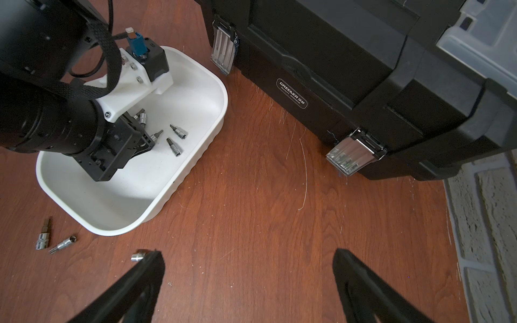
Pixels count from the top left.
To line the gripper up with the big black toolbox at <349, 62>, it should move 3.9 in to the right and 3.4 in up.
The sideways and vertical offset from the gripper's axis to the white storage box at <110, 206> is 8.0 in to the left and 3.5 in down.
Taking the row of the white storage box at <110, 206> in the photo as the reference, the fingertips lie below it.
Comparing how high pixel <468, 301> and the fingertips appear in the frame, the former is lower.
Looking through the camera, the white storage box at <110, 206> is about 10.4 in away.
